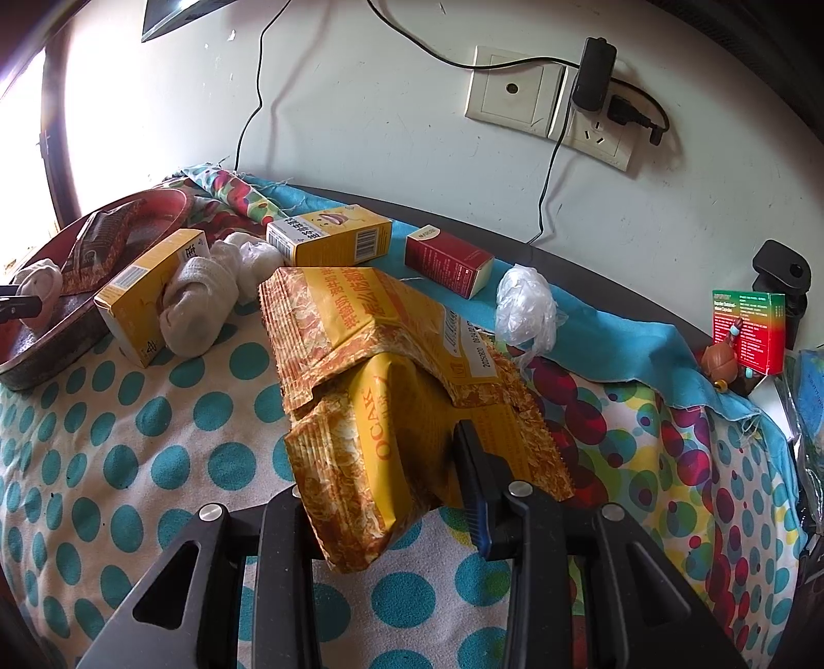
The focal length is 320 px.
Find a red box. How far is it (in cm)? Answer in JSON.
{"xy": [445, 260], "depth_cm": 21.5}
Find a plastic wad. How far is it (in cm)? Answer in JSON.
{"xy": [525, 309], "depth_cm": 16.9}
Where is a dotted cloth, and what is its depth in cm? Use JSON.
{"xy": [155, 437], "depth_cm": 12.0}
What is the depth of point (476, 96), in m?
0.23
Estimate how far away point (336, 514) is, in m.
0.07
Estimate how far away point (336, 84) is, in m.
0.27
